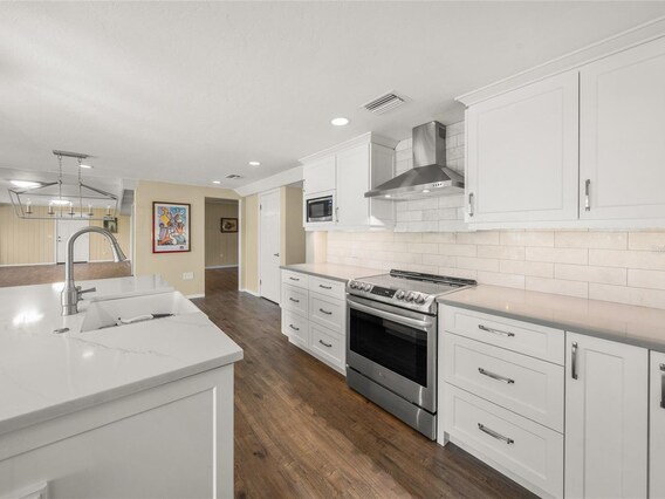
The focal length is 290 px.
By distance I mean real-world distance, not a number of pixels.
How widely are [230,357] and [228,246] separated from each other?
32.3 ft

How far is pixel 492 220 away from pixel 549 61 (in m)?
0.90

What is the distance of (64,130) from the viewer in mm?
2570

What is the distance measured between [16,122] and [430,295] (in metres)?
3.65

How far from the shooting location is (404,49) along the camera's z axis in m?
1.53

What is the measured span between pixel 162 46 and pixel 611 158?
2355mm

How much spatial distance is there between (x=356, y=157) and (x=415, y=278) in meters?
1.30

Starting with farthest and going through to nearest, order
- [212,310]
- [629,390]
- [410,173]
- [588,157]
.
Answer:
1. [212,310]
2. [410,173]
3. [588,157]
4. [629,390]

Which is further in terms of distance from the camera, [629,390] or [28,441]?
[629,390]

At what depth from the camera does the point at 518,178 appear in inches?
72.7

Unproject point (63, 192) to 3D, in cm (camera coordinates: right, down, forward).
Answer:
(-642, -135, 662)

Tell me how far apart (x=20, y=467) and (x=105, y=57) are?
1866 millimetres

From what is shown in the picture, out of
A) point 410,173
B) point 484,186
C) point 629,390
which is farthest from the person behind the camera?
point 410,173

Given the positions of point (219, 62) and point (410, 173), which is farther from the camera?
point (410, 173)

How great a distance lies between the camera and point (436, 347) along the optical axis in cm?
189

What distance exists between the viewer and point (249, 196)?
6199 millimetres

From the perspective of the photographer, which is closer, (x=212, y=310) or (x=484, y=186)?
(x=484, y=186)

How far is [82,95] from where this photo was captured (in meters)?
1.93

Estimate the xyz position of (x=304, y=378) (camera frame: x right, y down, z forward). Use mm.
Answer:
(-265, 1189, 2667)

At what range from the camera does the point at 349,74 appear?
1755 mm

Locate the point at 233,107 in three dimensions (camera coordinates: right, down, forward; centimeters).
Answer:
(-76, -108, 218)

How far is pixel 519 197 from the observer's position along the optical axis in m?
1.84

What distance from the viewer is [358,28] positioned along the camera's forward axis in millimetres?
1377
